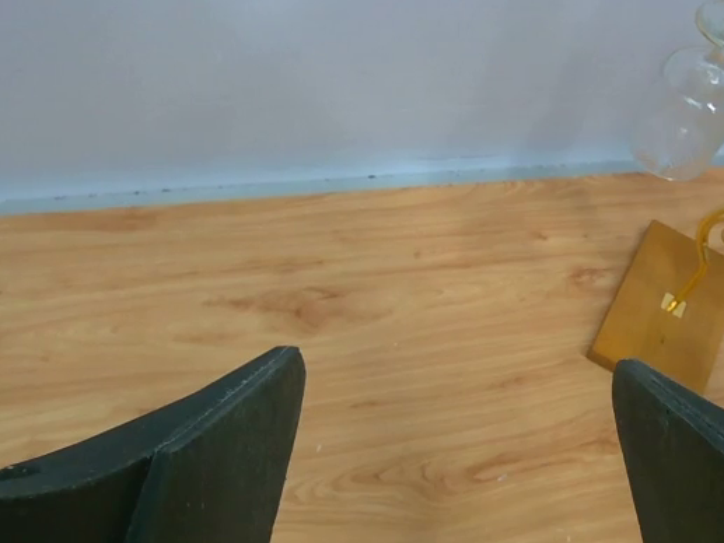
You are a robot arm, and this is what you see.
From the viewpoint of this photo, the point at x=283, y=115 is 64.8 cm away.
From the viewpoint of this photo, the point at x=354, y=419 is 55.1 cm away.
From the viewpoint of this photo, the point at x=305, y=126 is 66.4 cm away.
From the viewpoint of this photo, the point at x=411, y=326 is 60.8 cm away.
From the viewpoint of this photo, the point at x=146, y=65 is 58.2 cm away.
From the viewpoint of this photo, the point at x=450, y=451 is 53.6 cm away.
